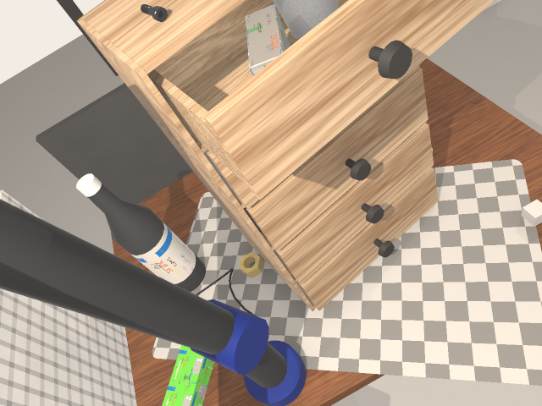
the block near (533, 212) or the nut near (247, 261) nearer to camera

block

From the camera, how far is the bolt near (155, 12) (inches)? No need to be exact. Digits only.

15

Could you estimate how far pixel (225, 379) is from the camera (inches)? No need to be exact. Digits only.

27

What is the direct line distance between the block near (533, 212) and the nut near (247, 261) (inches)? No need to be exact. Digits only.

19

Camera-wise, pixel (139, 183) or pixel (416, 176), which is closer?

pixel (416, 176)

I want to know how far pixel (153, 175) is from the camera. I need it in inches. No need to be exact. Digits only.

43

